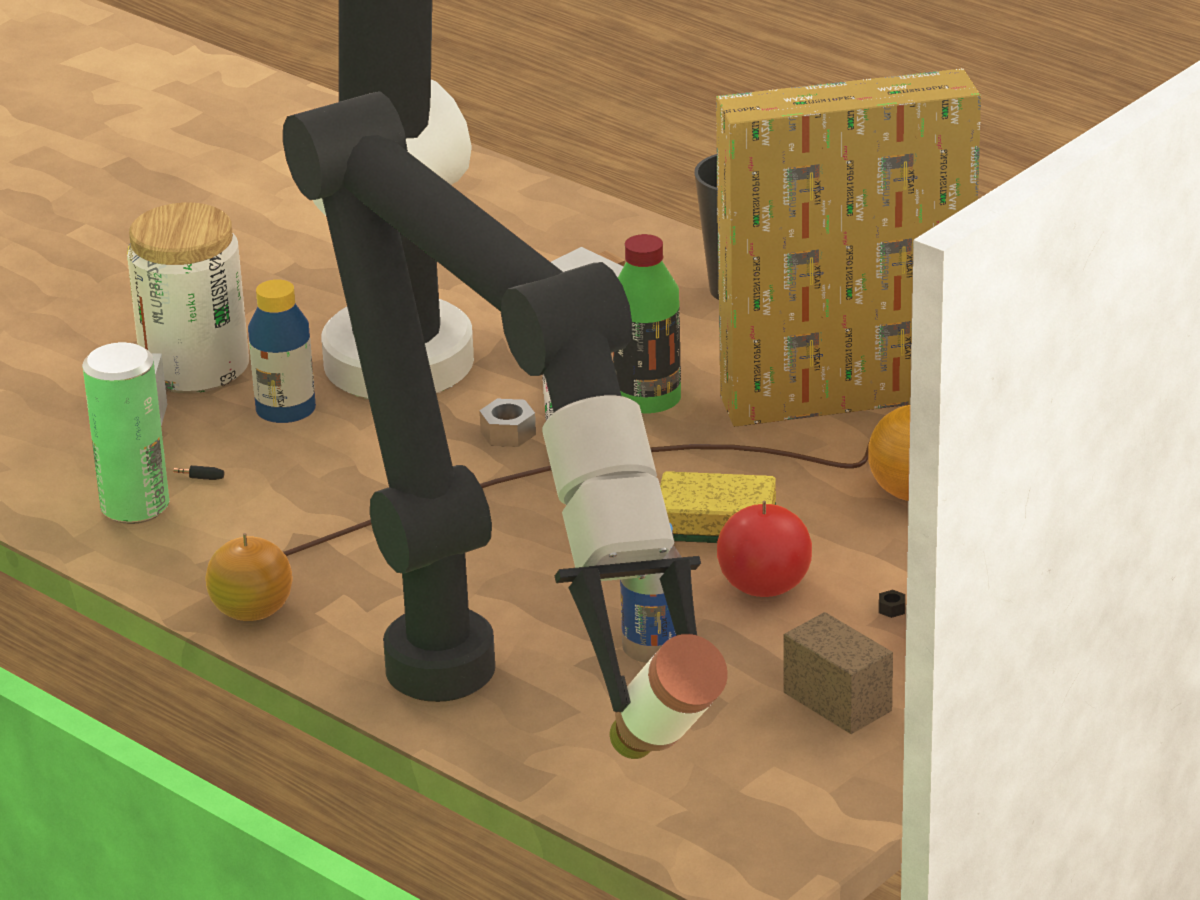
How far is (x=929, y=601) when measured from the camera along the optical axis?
199.1 cm

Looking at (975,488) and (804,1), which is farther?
(804,1)

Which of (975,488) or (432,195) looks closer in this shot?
(975,488)

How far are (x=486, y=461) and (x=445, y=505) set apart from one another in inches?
13.22

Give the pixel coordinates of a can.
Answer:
(126, 432)

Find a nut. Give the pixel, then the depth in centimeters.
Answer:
[892, 603], 254.5 centimeters

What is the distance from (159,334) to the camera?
2.817 metres

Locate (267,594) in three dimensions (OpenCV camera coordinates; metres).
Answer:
(-0.240, 0.104, 2.538)

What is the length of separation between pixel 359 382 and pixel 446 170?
7.43 inches

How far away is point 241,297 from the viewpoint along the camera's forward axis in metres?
2.839

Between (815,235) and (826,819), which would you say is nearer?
(826,819)

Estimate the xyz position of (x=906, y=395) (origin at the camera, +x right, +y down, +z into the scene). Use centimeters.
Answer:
(24.3, -4.3, 279.2)

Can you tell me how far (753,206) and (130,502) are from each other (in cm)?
52.4

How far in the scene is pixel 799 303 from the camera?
2729mm

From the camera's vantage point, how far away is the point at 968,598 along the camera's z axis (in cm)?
201.6

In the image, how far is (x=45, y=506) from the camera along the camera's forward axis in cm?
270.9

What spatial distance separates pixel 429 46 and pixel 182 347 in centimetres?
32.6

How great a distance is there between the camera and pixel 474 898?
3.421 meters

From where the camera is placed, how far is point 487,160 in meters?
3.182
